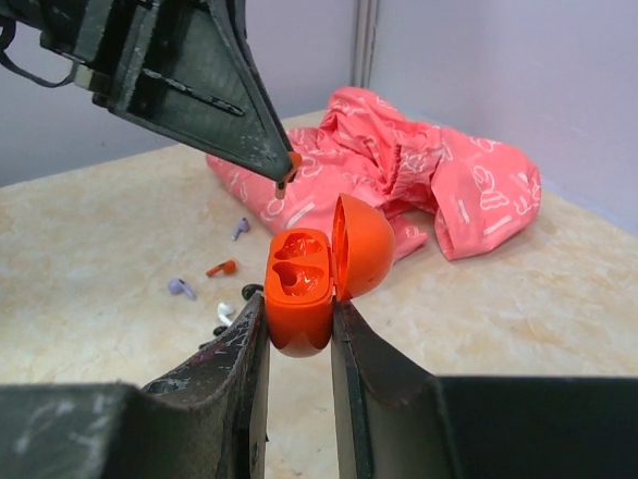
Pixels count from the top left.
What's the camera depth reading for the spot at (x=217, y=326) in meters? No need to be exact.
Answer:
0.41
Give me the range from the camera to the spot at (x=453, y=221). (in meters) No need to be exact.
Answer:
0.48
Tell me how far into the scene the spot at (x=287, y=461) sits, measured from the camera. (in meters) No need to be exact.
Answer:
0.31
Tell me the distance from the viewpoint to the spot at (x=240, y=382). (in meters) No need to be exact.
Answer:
0.08
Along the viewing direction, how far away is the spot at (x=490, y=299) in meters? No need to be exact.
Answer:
0.45
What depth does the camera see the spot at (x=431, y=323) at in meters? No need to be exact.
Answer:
0.42
